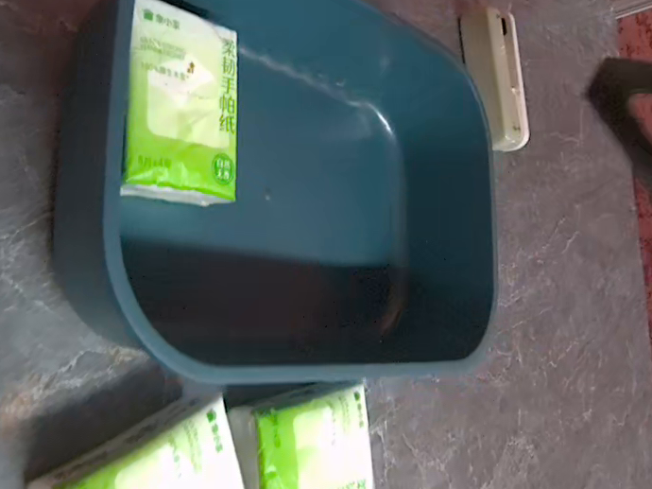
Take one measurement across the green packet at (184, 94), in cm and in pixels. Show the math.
True size ≈ 7.5 cm
Edges: (177, 201), (190, 12)
Size in pixels = √((190 − 177)² + (201 − 12)²) = 189 px
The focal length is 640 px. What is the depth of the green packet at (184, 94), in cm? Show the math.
Depth = focal length × true size / size in pixels = 640 × 7.5 / 189 = 25.4 cm
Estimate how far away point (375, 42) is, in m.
0.336
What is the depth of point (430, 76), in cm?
37.0
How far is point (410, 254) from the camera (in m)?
0.397
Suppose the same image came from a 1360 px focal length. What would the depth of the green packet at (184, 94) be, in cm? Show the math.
Depth = focal length × true size / size in pixels = 1360 × 7.5 / 189 = 54.0 cm
